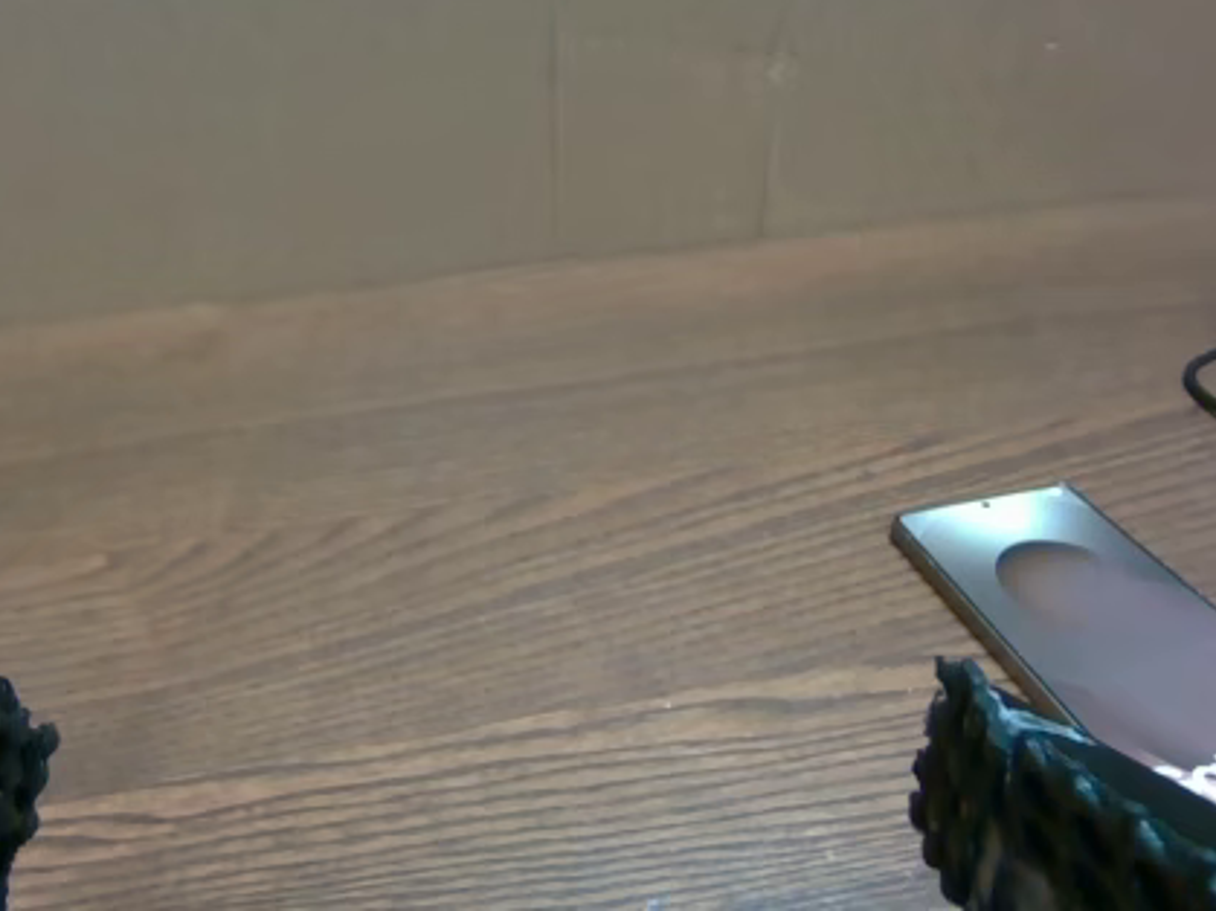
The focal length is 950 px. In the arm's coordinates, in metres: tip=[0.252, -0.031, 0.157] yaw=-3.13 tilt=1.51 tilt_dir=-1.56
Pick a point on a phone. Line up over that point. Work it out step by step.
Phone: pixel (1133, 662)
Going straight down, the gripper lands: below the picture
Gap right in the picture ≈ 0.208 m
Gap up in the picture ≈ 0.157 m
Picture right, in the arm's axes = (cos(yaw), sin(yaw)) = (cos(-3.13), sin(-3.13)) = (-1.000, -0.012)
Picture up, in the arm's axes = (-sin(yaw), cos(yaw)) = (0.012, -1.000)
Move = gap right × picture right + gap up × picture up = 0.208 × (-1.000, -0.012) + 0.157 × (0.012, -1.000) = (-0.206, -0.159) m
Target = tip + move = (0.252, -0.031) + (-0.206, -0.159) = (0.046, -0.190) m
Length of the move = √((-0.206)² + (-0.159)²) = 0.260 m
Already lined up (within 0.02 m)? 0.260 ≥ 0.02, so no
